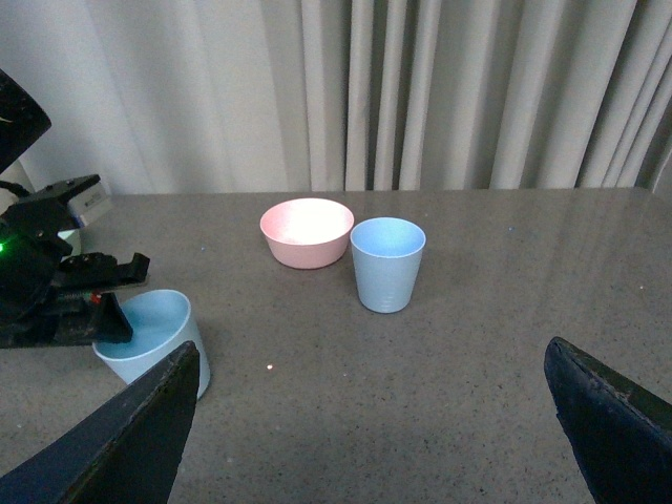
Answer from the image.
Question: What advance is still needed to bring the fingertips level with the held cup at 149,336? Tell me briefly.
Answer: 20.0 cm more.

Question: Work out how far left or right the held cup at 149,336 is from the claw. Tell me briefly.
Answer: Roughly 17.0 cm to the left.

